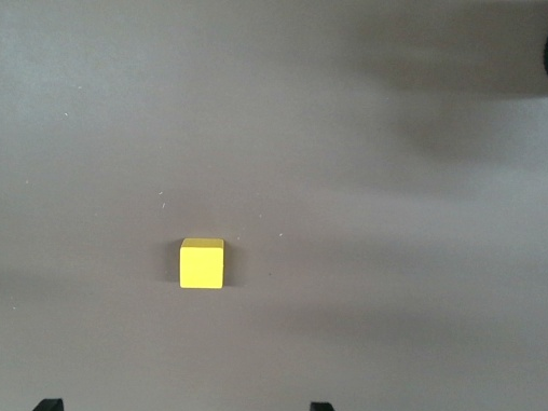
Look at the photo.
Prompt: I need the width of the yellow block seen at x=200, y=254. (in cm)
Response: For the yellow block seen at x=200, y=254, the width is 4.8 cm.

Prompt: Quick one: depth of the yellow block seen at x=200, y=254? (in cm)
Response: The depth of the yellow block seen at x=200, y=254 is 47.8 cm.

